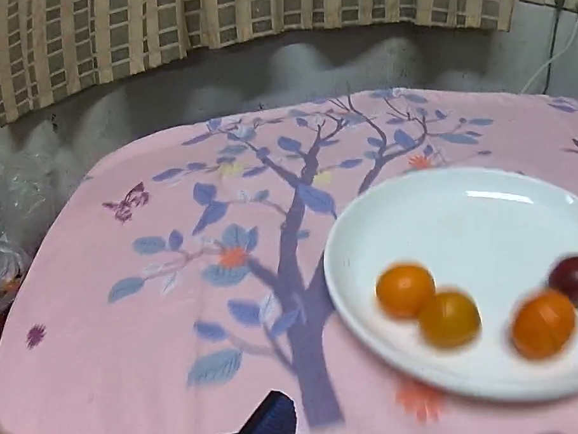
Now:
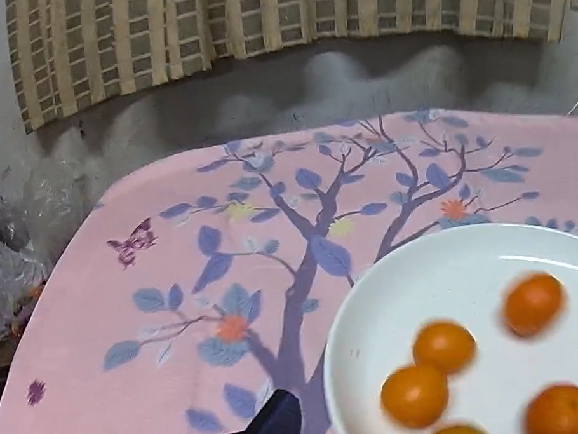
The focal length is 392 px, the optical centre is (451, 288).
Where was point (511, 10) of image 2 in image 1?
[464, 3]
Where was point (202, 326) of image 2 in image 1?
[205, 258]
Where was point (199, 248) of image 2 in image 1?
[195, 200]
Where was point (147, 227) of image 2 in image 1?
[141, 189]
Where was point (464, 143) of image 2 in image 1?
[425, 115]
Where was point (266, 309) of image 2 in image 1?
[263, 240]
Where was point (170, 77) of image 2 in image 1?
[147, 66]
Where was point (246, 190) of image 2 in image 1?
[233, 155]
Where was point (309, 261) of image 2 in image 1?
[298, 204]
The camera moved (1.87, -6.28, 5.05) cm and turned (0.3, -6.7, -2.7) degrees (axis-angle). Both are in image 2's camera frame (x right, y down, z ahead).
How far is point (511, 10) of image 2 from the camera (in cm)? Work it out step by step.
Same point in image 1: (464, 3)
Lens distortion: too large to triangulate
Estimated depth ≈ 70.6 cm
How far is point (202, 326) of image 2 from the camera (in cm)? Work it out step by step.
Same point in image 1: (205, 258)
Lens distortion: too large to triangulate
Estimated depth ≈ 25.9 cm
